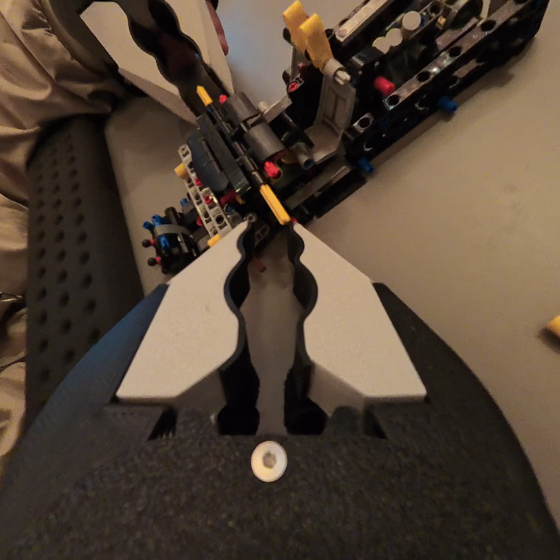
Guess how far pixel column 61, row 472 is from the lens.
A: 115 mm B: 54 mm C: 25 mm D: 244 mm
B
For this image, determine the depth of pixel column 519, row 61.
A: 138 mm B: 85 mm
A
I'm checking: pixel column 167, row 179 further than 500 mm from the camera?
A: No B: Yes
A
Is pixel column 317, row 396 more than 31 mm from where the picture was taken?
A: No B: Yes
B
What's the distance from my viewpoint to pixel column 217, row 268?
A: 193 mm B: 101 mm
B
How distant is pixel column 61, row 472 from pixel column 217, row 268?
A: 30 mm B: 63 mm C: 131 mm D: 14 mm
B
